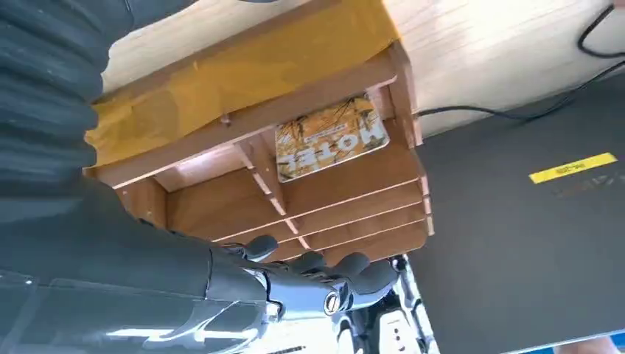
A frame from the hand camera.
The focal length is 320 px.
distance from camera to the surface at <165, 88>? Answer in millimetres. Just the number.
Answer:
205
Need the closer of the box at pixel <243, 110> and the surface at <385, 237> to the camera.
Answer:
box at pixel <243, 110>
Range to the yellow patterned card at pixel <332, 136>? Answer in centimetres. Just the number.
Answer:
15.9
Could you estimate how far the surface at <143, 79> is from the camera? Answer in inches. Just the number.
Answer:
8.4
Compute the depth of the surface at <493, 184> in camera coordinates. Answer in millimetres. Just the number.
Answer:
334
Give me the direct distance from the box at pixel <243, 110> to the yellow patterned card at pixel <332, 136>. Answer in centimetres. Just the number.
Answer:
5.9
